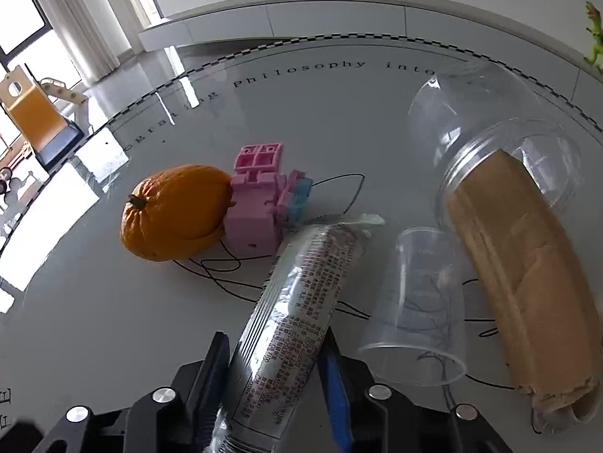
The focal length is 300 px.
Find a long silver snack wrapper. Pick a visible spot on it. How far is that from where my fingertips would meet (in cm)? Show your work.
Where the fingertips would meet: pixel (276, 344), depth ≈ 12.9 cm
Long silver snack wrapper: pixel (273, 358), depth ≈ 9.5 cm
Ahead = object depth − fingertip depth = 9.5 − 12.9 = -3.4 cm
Right of the fingertips ≈ -0.1 cm
Down from the fingertips ≈ -0.5 cm
Distance = √(ahead² + right² + down²) = √((-3.4)² + (-0.1)² + (-0.5)²) = 3.4 cm
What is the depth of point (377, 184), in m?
0.17
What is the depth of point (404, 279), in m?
0.13
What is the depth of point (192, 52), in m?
1.83
